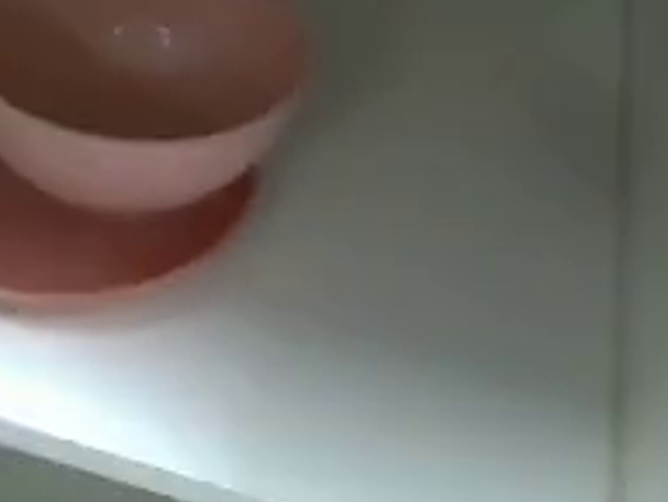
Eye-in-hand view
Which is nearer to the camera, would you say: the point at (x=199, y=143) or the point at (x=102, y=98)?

The point at (x=199, y=143).

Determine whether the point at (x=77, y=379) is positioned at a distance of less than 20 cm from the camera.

No.

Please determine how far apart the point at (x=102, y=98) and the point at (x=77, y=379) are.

Approx. 14.3 cm.

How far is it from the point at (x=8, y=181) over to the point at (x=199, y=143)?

Approx. 9.8 cm.

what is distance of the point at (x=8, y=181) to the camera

Approx. 43.8 cm.

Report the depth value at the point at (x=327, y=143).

Approx. 50.2 cm.

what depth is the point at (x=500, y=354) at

Approx. 44.6 cm.

